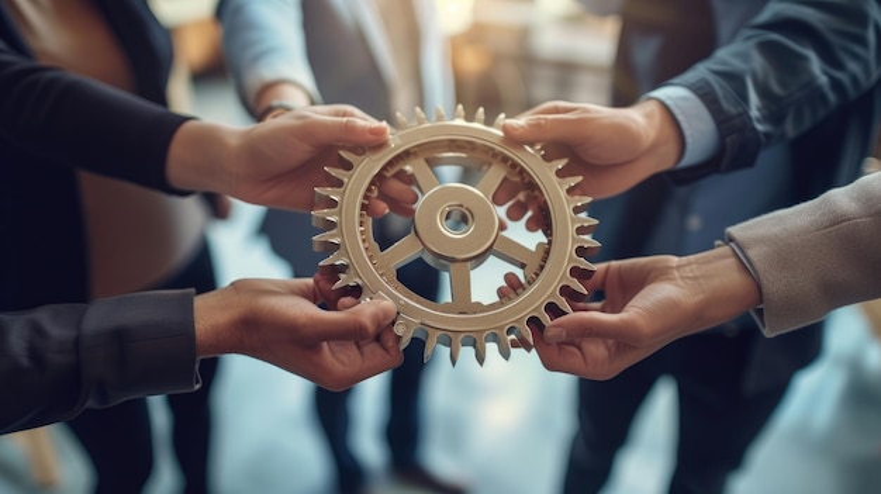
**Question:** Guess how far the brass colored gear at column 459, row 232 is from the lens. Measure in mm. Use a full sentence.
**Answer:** The depth of the brass colored gear at column 459, row 232 is 836 mm.

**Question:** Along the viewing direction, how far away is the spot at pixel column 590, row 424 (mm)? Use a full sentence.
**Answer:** The z-distance from the camera to the spot at pixel column 590, row 424 is 1127 mm.

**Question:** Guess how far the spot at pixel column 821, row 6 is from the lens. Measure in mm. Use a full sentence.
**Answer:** Seen from the camera, the spot at pixel column 821, row 6 lies at a depth of 913 mm.

